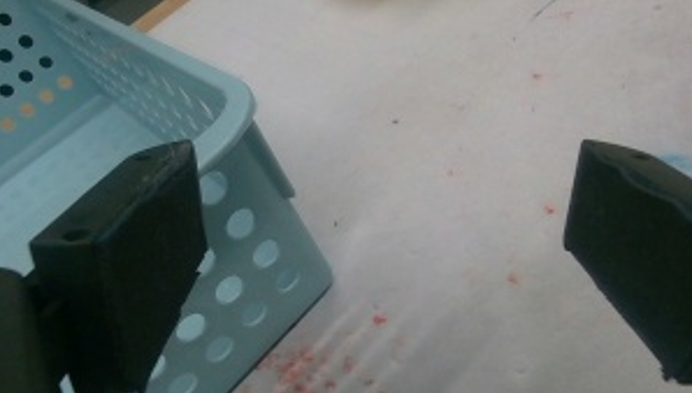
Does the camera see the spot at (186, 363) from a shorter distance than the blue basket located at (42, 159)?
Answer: yes
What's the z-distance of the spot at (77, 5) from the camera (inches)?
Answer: 9.0 inches
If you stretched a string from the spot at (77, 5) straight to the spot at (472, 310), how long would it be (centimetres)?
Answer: 21.2 centimetres
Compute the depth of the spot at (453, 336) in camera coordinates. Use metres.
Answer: 0.155 metres
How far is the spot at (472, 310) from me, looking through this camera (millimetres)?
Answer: 158 millimetres
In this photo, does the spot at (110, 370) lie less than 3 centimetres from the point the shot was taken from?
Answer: no
